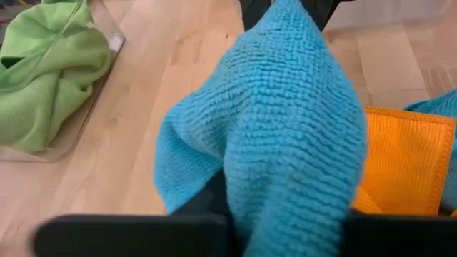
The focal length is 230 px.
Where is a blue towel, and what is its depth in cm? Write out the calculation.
Position in the image: (268, 124)
Endpoints: (206, 81), (346, 213)
Size in pixels = √((346 − 206)² + (213 − 81)²) = 192 px
Physical size ≈ 5.9 cm
Depth = focal length × physical size / size in pixels = 230 × 5.9 / 192 = 7.1 cm
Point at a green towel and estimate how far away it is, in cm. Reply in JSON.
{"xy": [45, 86], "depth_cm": 27.9}
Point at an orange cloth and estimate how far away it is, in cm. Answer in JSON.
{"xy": [410, 135], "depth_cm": 15.0}
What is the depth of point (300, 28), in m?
0.078
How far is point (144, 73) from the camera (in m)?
0.326
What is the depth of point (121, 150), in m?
0.267
